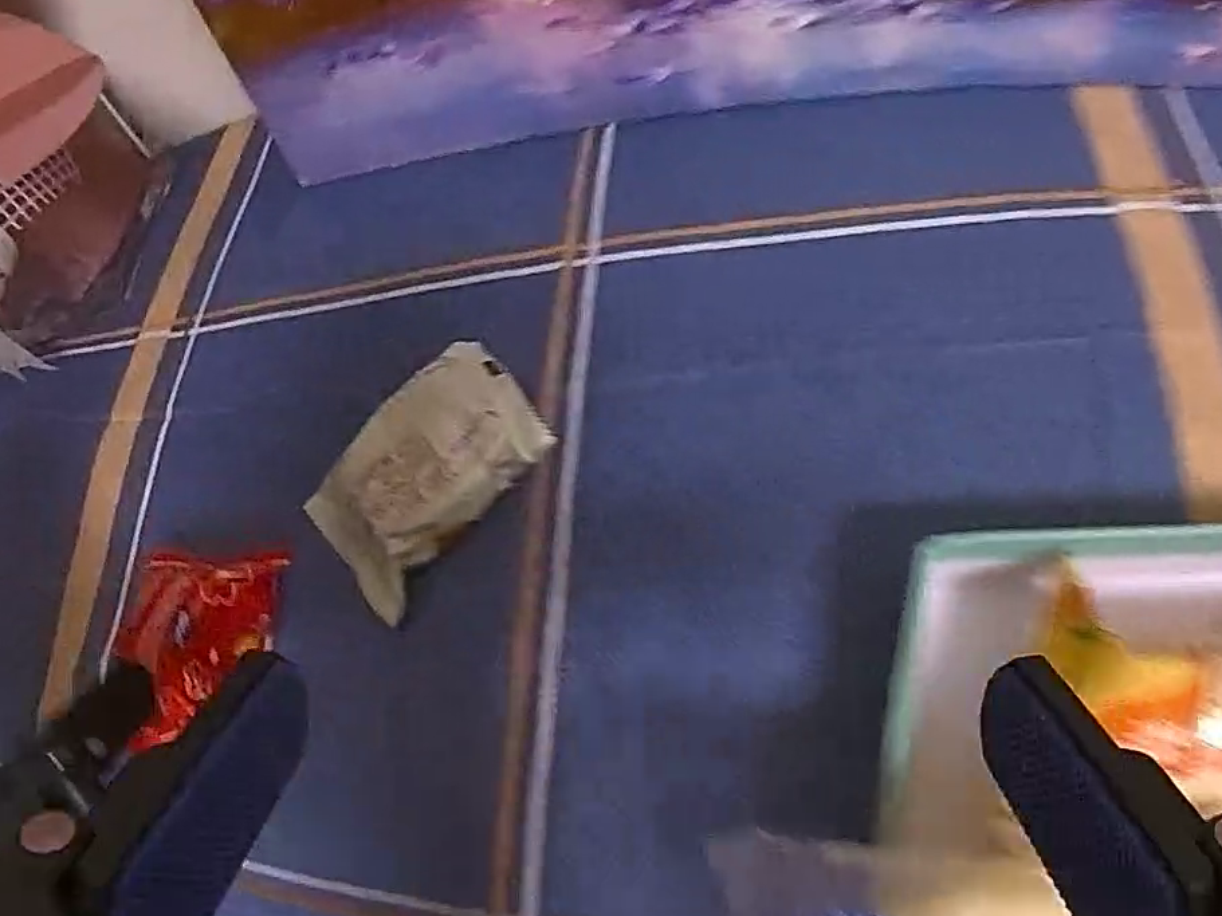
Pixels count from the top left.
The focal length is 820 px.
When the red pack is moved to the white snack packet, does it go right or left in the photo?
(1) right
(2) left
(1)
Picture-wise, is the red pack up or down from the white snack packet?
(1) down
(2) up
(1)
